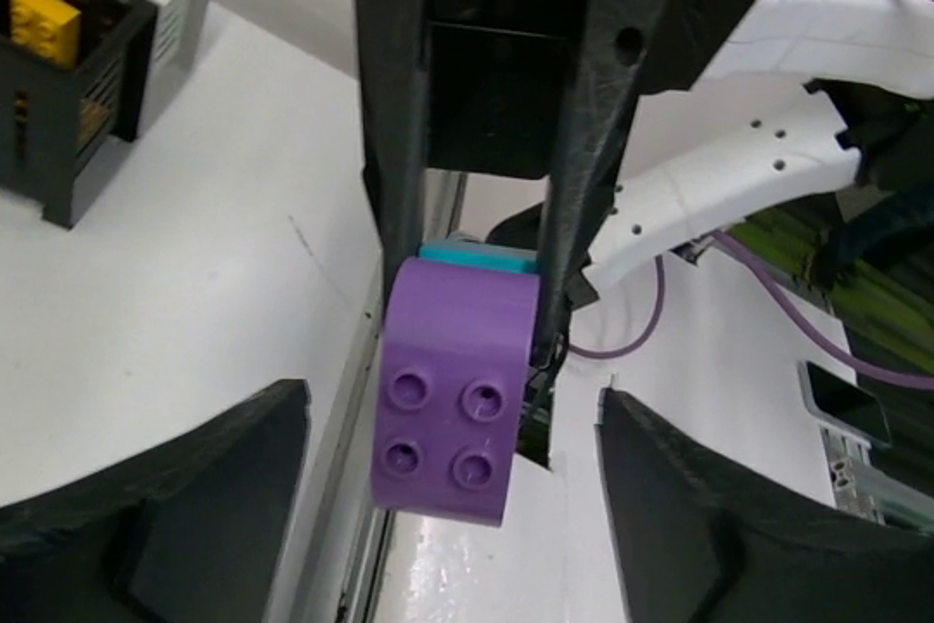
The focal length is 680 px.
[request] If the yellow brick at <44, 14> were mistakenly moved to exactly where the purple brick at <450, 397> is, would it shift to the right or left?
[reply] right
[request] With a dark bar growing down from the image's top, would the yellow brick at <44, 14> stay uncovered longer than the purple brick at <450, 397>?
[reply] no
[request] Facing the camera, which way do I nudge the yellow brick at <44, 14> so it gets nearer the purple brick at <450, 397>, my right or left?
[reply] left
